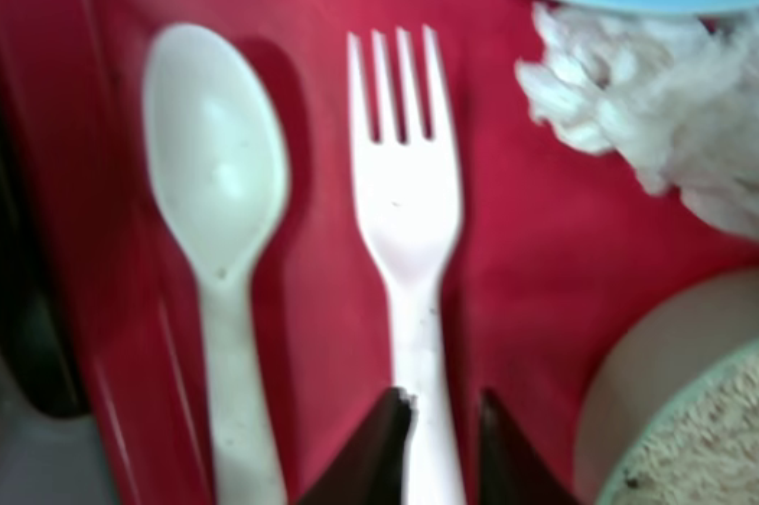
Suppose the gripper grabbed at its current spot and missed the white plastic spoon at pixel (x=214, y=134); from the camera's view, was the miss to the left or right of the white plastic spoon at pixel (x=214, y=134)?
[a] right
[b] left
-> a
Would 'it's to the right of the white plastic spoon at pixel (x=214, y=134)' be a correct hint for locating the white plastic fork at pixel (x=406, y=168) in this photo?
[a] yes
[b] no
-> a
